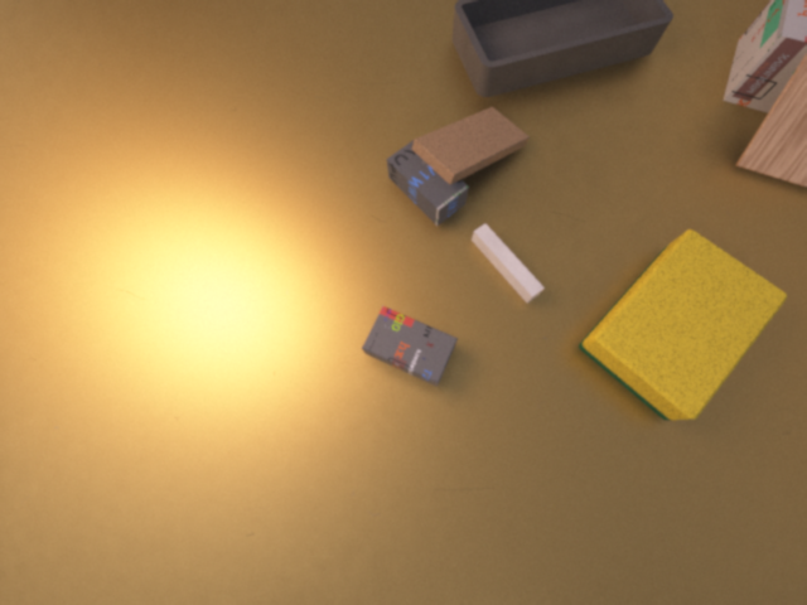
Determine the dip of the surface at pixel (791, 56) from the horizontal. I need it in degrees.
90

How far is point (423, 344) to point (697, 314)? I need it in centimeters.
18

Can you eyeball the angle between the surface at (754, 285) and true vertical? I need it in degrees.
90

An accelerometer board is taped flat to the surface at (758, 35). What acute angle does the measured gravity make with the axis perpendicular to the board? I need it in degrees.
90

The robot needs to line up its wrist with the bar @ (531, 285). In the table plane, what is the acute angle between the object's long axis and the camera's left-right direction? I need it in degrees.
55

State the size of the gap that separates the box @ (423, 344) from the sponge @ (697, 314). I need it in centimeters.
9

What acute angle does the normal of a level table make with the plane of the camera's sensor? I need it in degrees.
71

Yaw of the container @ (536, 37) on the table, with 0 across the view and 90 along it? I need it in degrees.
16

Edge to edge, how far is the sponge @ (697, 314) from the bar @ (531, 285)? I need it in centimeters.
4

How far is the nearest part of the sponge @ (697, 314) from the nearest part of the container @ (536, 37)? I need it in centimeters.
19

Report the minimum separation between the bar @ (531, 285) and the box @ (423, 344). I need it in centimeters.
6

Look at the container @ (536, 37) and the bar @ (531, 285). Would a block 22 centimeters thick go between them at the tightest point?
no

